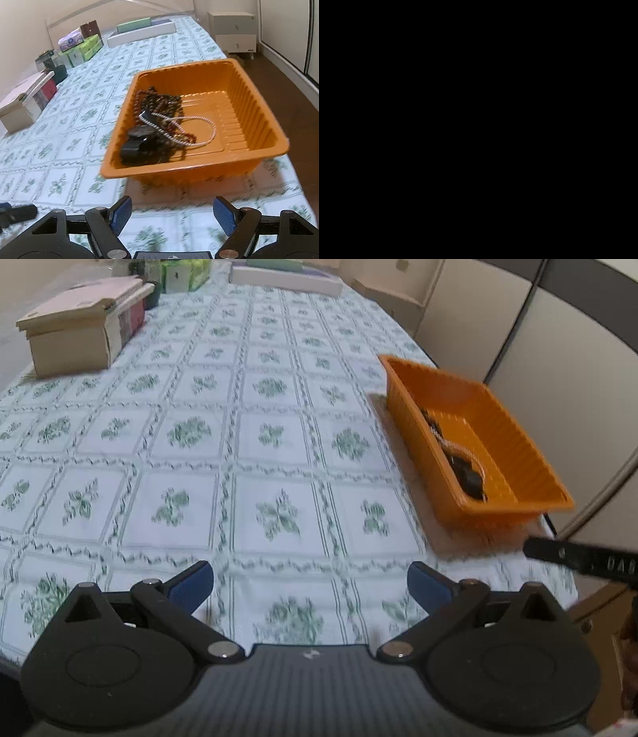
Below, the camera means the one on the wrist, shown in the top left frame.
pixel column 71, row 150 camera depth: 35.8 cm
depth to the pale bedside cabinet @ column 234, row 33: 149.3 cm
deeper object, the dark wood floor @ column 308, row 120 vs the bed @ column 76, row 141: the dark wood floor
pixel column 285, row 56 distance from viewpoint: 128.4 cm
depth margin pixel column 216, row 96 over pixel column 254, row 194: 17.4 cm
